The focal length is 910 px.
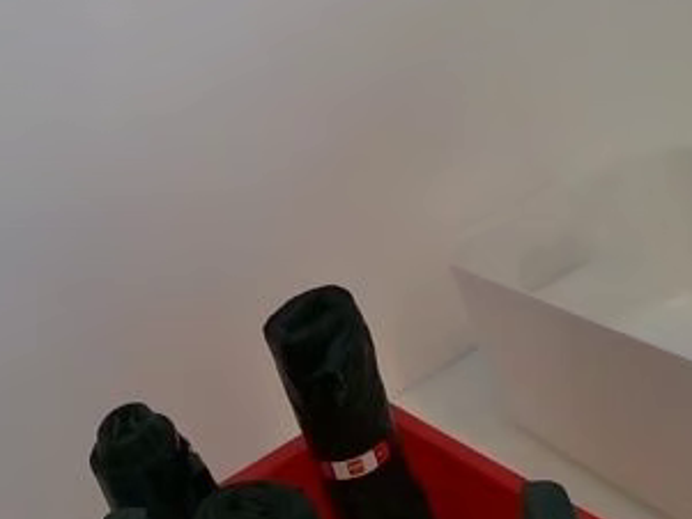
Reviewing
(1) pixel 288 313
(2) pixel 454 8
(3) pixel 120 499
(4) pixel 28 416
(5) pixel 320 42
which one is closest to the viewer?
(3) pixel 120 499

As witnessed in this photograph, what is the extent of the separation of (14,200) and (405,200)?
25.8 centimetres

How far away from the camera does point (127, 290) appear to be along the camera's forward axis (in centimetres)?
52.0

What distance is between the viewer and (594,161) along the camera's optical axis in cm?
70.3

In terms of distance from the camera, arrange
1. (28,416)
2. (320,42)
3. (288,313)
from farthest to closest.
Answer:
1. (320,42)
2. (28,416)
3. (288,313)

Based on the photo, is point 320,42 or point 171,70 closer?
point 171,70

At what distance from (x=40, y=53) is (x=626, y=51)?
443mm

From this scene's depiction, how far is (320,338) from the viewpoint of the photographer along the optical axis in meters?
0.396

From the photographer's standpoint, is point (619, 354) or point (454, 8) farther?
point (454, 8)

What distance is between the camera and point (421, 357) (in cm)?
65.1

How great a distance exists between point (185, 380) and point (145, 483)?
19.9cm

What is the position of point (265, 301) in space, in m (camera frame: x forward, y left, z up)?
(0.571, 0.051, -0.026)

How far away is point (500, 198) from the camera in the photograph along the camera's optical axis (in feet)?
2.160

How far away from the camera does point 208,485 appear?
37.0cm

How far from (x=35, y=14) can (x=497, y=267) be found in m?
0.312

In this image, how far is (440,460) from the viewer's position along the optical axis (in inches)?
17.84

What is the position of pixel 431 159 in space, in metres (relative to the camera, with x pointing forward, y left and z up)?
(0.618, -0.057, 0.068)

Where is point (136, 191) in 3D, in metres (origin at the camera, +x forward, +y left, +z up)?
(0.510, 0.119, 0.039)

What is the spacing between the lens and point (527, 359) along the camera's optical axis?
0.510 metres

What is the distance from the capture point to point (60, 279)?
0.496m

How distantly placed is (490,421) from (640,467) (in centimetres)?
13.8

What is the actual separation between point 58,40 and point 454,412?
34.2 cm

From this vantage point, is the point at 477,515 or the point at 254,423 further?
the point at 254,423
